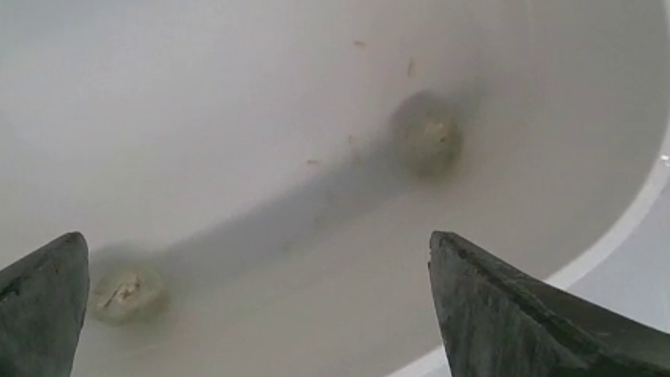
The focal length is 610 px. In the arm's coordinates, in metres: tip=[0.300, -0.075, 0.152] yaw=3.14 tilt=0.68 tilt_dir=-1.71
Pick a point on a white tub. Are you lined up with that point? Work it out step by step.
White tub: at (53, 20)
Spot straight below the gripper: (229, 155)
Offset right in the picture ≈ -0.075 m
Offset up in the picture ≈ 0.062 m
Picture right, in the arm's axes = (cos(yaw), sin(yaw)) = (cos(3.14), sin(3.14)) = (-1.000, 0.002)
Picture up, in the arm's axes = (-sin(yaw), cos(yaw)) = (-0.002, -1.000)
Move = offset right × picture right + offset up × picture up = -0.075 × (-1.000, 0.002) + 0.062 × (-0.002, -1.000) = (0.075, -0.062) m
Goal = tip + move = (0.300, -0.075) + (0.075, -0.062) = (0.375, -0.137) m
Length of the move = √(0.075² + (-0.062)²) = 0.097 m
Lined up (within 0.02 m)? 0.097 ≥ 0.02, so no
